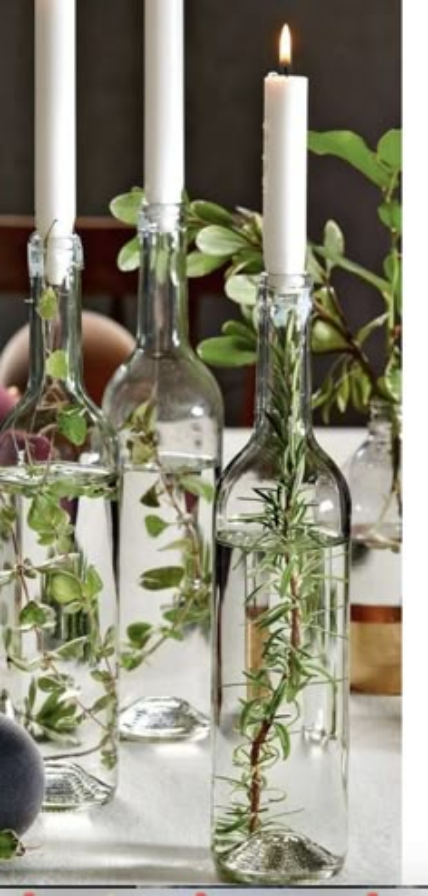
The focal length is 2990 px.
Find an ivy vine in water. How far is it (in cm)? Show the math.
Pixel: (187, 545)
Endpoints: (155, 399), (176, 639)
Size in pixels = √((176 - 155)² + (639 - 399)²) = 241 px
Real size ≈ 13.9 cm
Depth = focal length × real size / size in pixels = 2990 × 13.9 / 241 = 172.5 cm
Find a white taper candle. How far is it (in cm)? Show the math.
Pixel: (285, 175)
Endpoints: (283, 274), (285, 60)
Size in pixels = √((285 - 283)² + (274 - 60)²) = 214 px
Real size ≈ 10.5 cm
Depth = focal length × real size / size in pixels = 2990 × 10.5 / 214 = 146.7 cm
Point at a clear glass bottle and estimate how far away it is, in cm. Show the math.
Pixel: (283, 626)
Endpoints: (278, 882), (289, 278)
Size in pixels = √((289 - 278)² + (882 - 278)²) = 604 px
Real size ≈ 29.7 cm
Depth = focal length × real size / size in pixels = 2990 × 29.7 / 604 = 147.0 cm
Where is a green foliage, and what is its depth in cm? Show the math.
Pixel: (280, 615)
Endpoints: (247, 838), (296, 316)
Size in pixels = √((296 - 247)² + (838 - 316)²) = 524 px
Real size ≈ 25.7 cm
Depth = focal length × real size / size in pixels = 2990 × 25.7 / 524 = 146.6 cm
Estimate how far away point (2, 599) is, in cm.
156.2
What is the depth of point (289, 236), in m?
1.46
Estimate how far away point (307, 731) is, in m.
1.47
